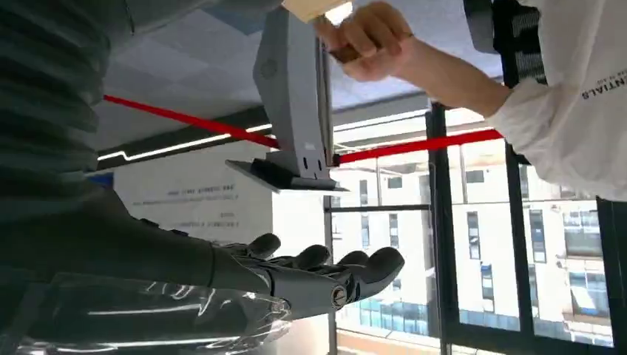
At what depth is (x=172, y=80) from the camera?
2868 mm

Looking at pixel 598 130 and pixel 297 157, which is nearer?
pixel 598 130

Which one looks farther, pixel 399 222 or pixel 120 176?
pixel 120 176

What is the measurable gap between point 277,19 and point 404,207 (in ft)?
9.55

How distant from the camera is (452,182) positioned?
3.39 m

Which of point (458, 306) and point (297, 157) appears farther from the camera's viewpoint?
point (458, 306)

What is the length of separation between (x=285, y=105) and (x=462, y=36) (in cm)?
165.8

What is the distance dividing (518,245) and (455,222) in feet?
1.92

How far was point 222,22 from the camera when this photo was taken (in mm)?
1947

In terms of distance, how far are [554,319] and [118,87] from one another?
4454 millimetres

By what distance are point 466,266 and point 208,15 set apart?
313.9 cm

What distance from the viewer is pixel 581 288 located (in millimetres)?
2680

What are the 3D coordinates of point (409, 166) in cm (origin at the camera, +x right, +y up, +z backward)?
(115.1, 15.5, -383.2)

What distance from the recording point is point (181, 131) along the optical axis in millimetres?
4539

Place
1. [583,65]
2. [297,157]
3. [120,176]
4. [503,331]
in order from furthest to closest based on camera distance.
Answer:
[120,176] > [503,331] > [297,157] > [583,65]

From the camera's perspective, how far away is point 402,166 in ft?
12.76

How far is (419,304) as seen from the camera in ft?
11.74

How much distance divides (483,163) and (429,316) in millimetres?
1755

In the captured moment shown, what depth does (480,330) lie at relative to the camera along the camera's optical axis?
303.2 cm

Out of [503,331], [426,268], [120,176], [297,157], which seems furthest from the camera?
[120,176]

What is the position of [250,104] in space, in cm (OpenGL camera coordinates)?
(-71.3, 84.1, -358.3)

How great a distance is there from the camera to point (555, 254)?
9.209 feet

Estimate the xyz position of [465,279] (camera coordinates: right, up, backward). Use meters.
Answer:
(1.523, -1.001, -3.196)
